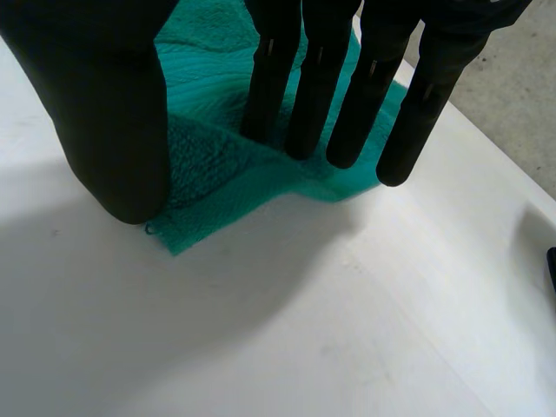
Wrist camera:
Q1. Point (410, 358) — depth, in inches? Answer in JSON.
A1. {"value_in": 5.4}

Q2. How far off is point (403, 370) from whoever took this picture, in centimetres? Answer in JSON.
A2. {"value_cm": 13.0}

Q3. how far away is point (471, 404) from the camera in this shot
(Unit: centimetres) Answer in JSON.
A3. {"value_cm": 13.8}

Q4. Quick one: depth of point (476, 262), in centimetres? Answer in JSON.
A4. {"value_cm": 22.3}

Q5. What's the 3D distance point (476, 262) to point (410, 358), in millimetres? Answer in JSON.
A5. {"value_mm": 120}

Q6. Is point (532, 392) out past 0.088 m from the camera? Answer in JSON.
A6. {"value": true}

